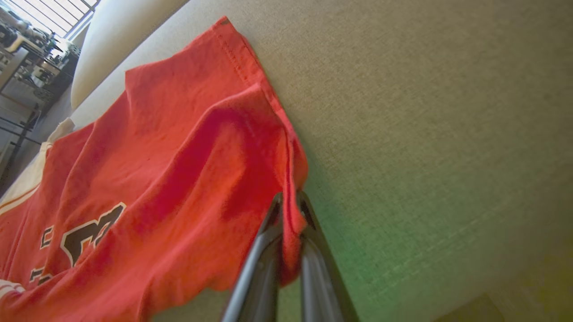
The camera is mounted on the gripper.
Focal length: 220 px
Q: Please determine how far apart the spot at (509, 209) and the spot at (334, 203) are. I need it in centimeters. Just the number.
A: 7.5
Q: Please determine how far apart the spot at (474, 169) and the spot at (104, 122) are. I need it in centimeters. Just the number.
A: 29.3
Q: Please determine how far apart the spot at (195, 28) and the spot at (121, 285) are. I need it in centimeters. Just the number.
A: 25.8
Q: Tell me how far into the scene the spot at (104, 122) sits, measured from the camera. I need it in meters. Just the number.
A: 0.212
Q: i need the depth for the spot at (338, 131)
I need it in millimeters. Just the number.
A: 128
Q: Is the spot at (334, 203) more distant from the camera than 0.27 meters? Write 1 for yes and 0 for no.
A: 0
